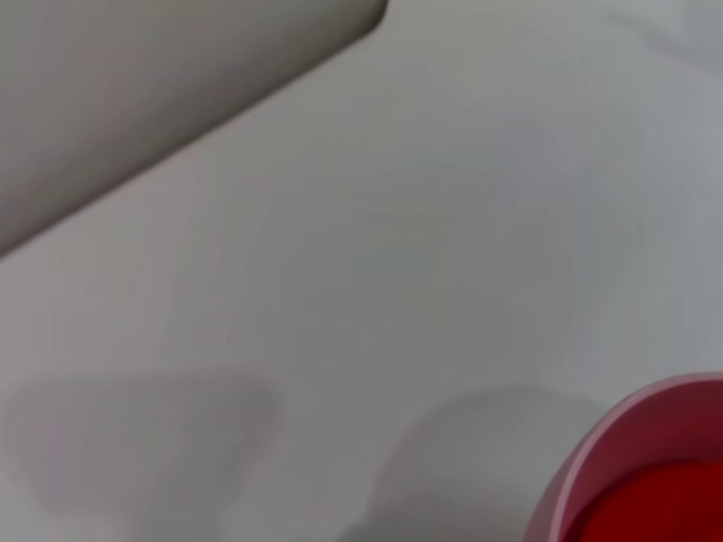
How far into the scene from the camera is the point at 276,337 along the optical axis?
0.997 ft

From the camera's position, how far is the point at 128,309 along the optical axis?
305 millimetres

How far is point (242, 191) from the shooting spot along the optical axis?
347mm

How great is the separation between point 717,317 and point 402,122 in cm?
18.8

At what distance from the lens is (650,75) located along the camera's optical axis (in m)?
0.42

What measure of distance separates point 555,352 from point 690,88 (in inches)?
8.46

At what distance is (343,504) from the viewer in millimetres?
268

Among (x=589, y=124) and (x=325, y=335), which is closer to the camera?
(x=325, y=335)

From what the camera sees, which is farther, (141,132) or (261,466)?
(141,132)

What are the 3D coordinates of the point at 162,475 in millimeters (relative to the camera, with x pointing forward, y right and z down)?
(267, -74, 78)

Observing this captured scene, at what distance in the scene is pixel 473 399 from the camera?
297 mm

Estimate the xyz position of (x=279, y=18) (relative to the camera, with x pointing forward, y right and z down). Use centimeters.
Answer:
(37.8, -4.1, -14.0)

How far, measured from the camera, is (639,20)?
1.482ft

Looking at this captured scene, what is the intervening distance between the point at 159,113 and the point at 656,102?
0.28 meters

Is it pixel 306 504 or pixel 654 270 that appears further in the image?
pixel 654 270

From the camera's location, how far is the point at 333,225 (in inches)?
13.38

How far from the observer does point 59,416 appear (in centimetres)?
27.6

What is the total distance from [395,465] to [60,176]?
208 mm

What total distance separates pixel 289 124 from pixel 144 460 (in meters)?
0.19

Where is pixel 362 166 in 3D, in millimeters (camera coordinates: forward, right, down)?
(362, 4, -57)

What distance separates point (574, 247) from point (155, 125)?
22.3 cm
